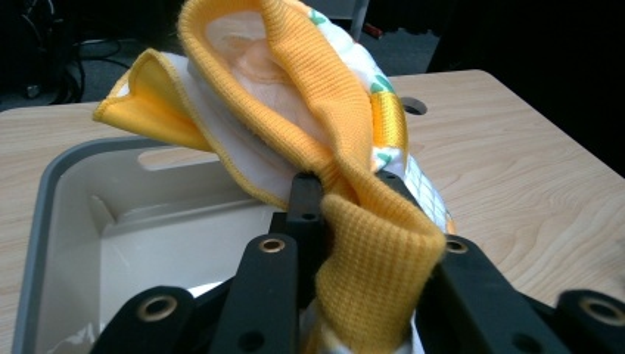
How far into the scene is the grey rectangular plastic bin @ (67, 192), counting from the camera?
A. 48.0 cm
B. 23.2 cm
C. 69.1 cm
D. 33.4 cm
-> B. 23.2 cm
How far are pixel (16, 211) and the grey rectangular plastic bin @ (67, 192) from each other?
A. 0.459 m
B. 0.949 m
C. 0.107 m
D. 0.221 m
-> C. 0.107 m
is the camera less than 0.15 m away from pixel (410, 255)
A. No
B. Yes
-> B. Yes
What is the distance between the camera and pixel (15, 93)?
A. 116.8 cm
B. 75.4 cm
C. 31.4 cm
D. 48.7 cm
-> A. 116.8 cm
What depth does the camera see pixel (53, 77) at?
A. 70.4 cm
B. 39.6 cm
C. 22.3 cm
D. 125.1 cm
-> D. 125.1 cm
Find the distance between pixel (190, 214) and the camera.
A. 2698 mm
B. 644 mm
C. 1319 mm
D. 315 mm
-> D. 315 mm
